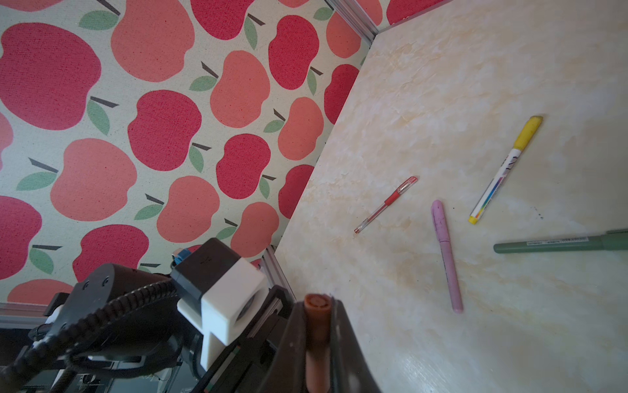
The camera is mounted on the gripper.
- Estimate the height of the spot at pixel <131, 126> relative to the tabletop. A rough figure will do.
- 0.45 m
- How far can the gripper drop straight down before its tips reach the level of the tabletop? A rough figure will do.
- 0.26 m
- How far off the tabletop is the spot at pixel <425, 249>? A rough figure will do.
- 0.00 m
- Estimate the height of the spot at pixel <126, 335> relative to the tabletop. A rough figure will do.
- 0.31 m
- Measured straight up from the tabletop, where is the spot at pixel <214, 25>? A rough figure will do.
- 0.38 m
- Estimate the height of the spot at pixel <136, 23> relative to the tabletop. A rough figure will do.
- 0.50 m
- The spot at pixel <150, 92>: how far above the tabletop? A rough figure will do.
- 0.44 m
